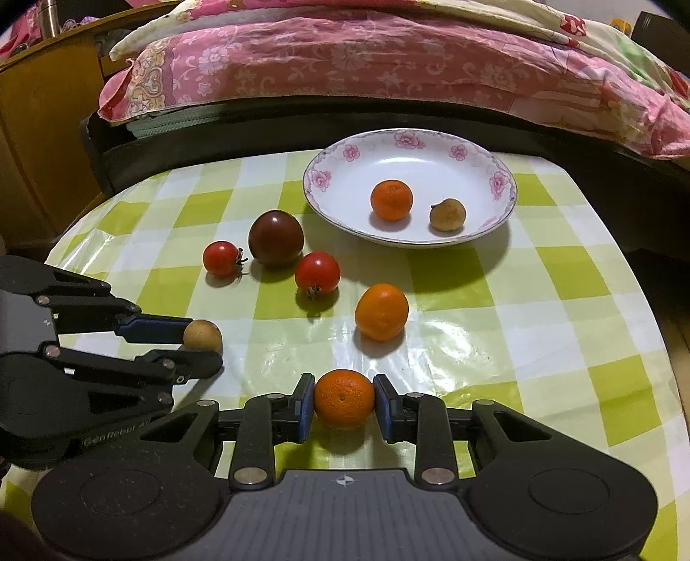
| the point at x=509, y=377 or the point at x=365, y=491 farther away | The point at x=509, y=377 |
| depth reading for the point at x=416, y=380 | 17.6cm |
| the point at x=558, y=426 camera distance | 14.5cm |
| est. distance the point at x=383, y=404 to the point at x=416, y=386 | 6.9cm |
